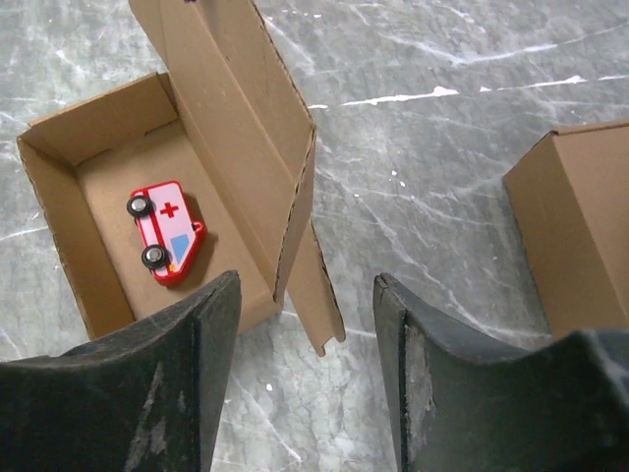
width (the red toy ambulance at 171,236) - 4 cm
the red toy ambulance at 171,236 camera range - 26 cm
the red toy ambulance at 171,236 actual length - 7 cm
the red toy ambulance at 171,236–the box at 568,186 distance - 25 cm
